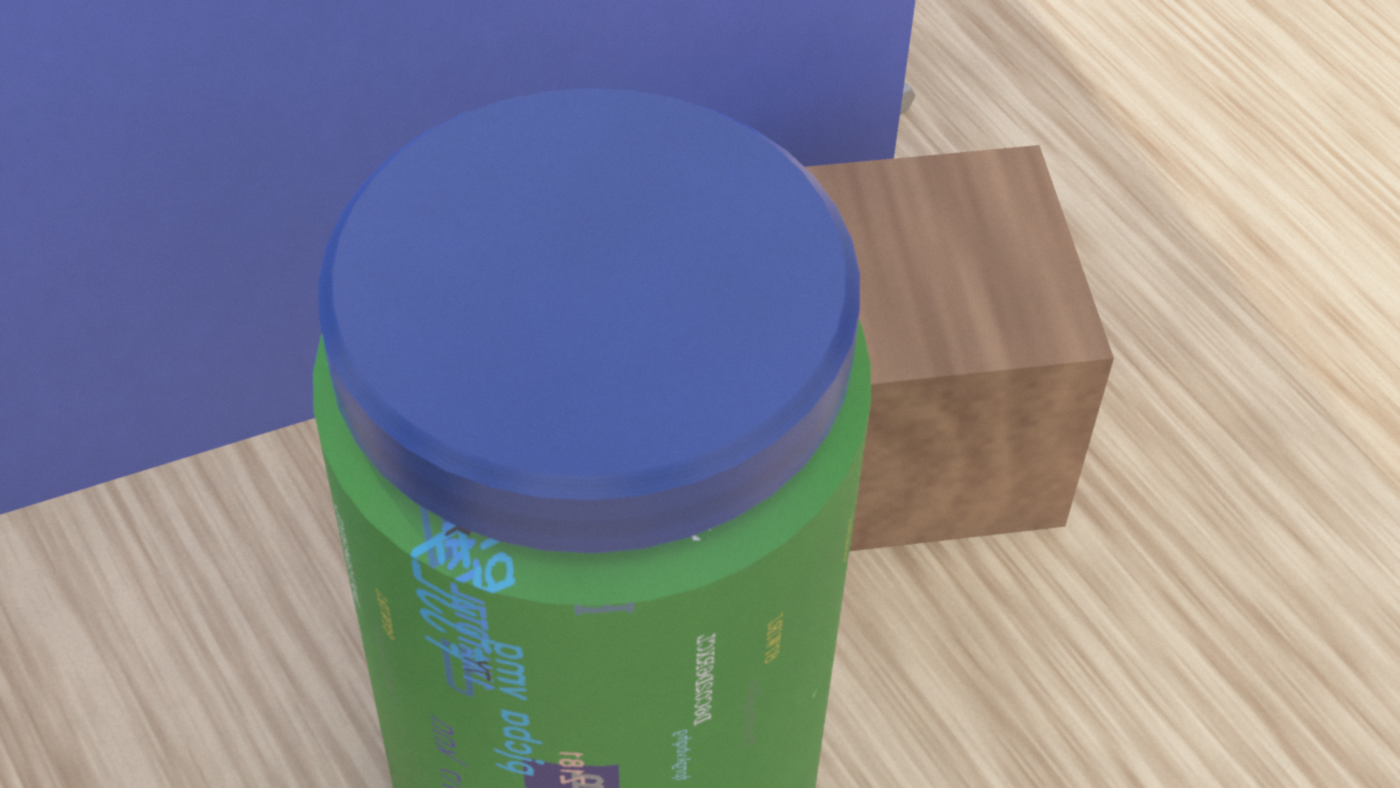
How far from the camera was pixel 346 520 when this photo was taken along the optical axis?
0.865ft

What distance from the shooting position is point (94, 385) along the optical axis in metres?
0.39

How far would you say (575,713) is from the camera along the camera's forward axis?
268 mm

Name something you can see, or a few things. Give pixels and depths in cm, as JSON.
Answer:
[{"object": "block", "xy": [969, 345], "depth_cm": 37.0}]

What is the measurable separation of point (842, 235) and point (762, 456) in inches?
1.35

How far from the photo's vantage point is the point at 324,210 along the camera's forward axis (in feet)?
1.25

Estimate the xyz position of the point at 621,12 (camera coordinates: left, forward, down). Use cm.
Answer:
(1.4, 37.2, -6.9)

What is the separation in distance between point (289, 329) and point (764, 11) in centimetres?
11.1

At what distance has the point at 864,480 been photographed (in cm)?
38.7

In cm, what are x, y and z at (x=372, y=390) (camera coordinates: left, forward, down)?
(3.8, 24.1, 0.0)

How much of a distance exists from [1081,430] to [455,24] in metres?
0.14

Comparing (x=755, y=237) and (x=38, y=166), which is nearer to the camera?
(x=755, y=237)

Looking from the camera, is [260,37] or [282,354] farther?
[282,354]

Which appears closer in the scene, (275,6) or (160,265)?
(275,6)

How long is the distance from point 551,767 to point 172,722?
127 millimetres

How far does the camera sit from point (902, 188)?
39.3cm

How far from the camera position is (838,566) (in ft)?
0.92

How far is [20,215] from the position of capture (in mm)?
351
